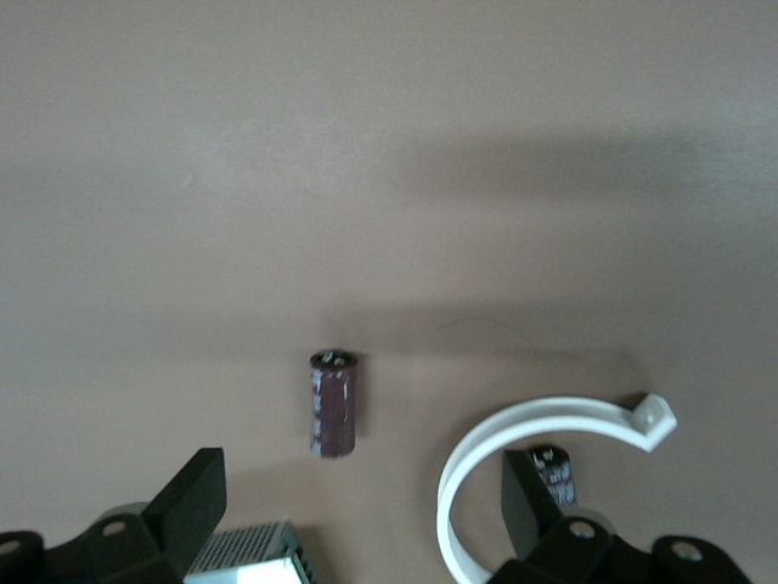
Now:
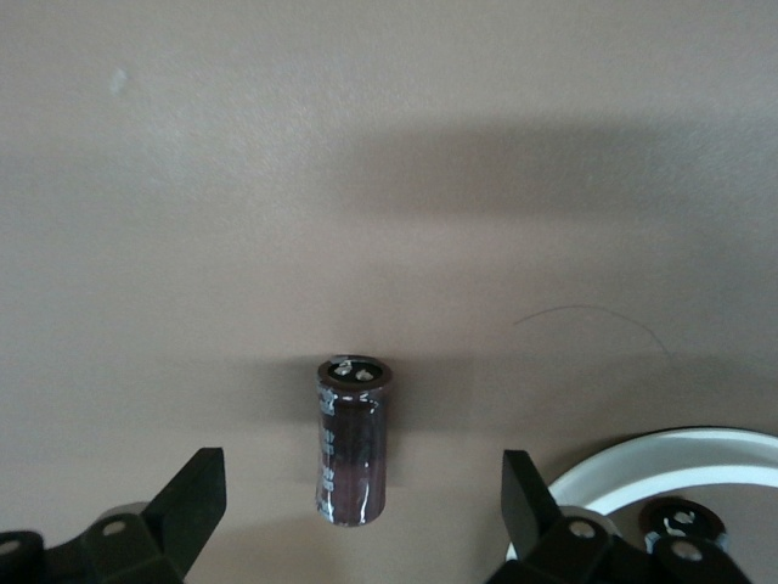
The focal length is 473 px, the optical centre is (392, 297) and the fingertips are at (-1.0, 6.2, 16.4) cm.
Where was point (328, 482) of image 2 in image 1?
[317, 429]
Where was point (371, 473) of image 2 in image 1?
[345, 424]
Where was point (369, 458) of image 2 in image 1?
[343, 414]
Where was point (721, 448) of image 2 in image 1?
[568, 408]
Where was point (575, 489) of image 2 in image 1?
[478, 437]
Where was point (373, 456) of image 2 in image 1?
[346, 413]
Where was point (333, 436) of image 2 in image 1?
[320, 398]
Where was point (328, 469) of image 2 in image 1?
[317, 419]
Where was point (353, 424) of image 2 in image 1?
[332, 392]
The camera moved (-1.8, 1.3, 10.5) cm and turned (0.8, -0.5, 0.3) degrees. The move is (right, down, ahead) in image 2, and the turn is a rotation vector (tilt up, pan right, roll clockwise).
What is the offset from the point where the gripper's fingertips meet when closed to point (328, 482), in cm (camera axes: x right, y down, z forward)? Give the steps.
Match in image 1: (317, 429)
Lens distortion: small
With the camera's turn undone = (317, 429) rotated by (-0.8, 0.5, -0.3) degrees = (322, 436)
Disparity in y = 436 - 482 = -46 px
Pixels from centre = 436 - 297 = 139 px
Depth = (focal length * move down - pixels from centre * move ahead) / disparity = (473 * 1.3 - 139 * 10.5) / (-46) = (614.9 - 1459.5) / (-46) = -844.6 / (-46) = 18.4 cm
Right of the camera = (x - centre x) * depth / focal length = (328 - 392) * 18.4 / 473 = -2.5 cm
Down from the camera = (y - centre y) * depth / focal length = (482 - 297) * 18.4 / 473 = 7.2 cm
Offset = (right, down, depth) - fingertips = (-2.5, 7.2, 18.4) - (-1.0, 6.2, 16.4) = (-1.5, 1.0, 2.0) cm
Would closing now pinch that exact spot? no
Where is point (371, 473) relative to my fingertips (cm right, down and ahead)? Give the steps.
Match in image 1: (345, 424)
Lens distortion: small
With the camera's turn undone = (345, 424) rotated by (-0.8, 0.5, -0.3) degrees = (350, 431)
Disparity in y = 431 - 473 = -42 px
Pixels from centre = 431 - 297 = 134 px
Depth = (focal length * move down - pixels from centre * move ahead) / disparity = (473 * 1.3 - 134 * 10.5) / (-42) = (614.9 - 1407) / (-42) = -792.1 / (-42) = 18.9 cm
Right of the camera = (x - centre x) * depth / focal length = (371 - 392) * 18.9 / 473 = -0.8 cm
Down from the camera = (y - centre y) * depth / focal length = (473 - 297) * 18.9 / 473 = 7.0 cm
Offset = (right, down, depth) - fingertips = (-0.8, 7.0, 18.9) - (-1.0, 6.2, 16.4) = (0.2, 0.8, 2.5) cm
Would closing now pinch that exact spot? no
